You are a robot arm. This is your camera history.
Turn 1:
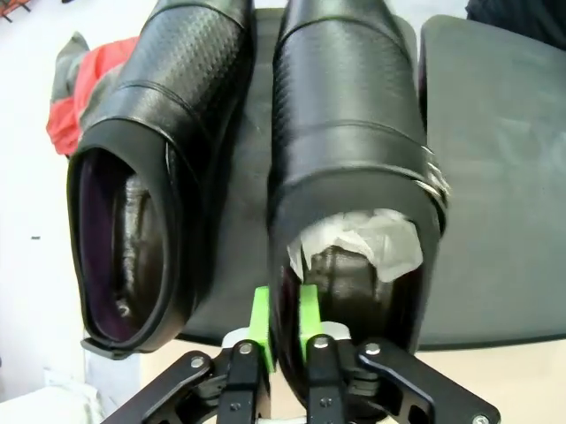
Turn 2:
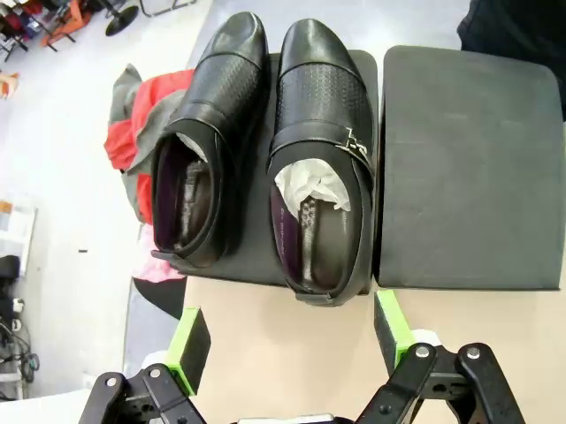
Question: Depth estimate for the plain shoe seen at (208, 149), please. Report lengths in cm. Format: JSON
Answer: {"value_cm": 25}

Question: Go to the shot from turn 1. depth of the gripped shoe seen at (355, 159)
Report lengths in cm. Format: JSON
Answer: {"value_cm": 11}

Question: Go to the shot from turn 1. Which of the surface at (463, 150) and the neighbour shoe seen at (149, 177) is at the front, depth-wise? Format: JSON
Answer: {"value": "neighbour shoe seen at (149, 177)"}

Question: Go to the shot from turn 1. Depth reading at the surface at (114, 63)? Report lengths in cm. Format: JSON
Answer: {"value_cm": 46}

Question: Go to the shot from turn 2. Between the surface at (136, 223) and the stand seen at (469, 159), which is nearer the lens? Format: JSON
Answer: {"value": "stand seen at (469, 159)"}

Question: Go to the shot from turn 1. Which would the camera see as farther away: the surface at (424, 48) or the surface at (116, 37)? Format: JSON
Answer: {"value": "surface at (116, 37)"}

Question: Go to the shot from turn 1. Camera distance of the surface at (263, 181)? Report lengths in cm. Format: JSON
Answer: {"value_cm": 22}

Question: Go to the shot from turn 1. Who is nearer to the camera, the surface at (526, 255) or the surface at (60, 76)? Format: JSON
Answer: {"value": "surface at (526, 255)"}

